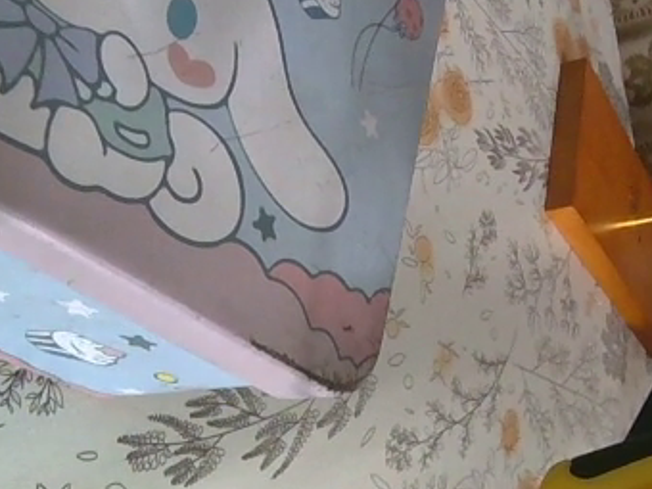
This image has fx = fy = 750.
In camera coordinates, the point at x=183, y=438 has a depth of 0.207 metres.
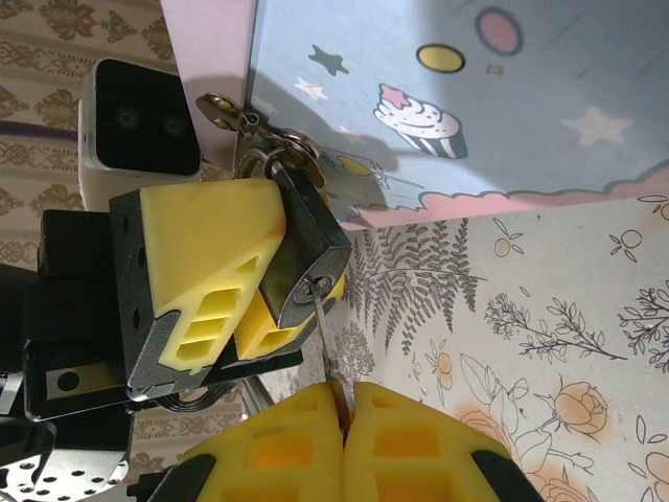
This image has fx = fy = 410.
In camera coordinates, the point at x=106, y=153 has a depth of 0.152 metres.
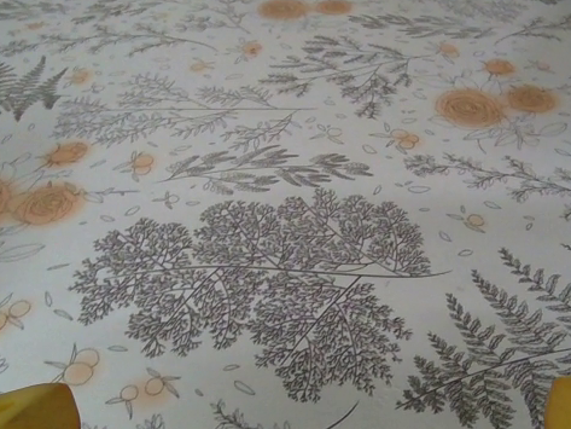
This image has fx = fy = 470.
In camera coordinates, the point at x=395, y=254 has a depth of 0.210 metres.
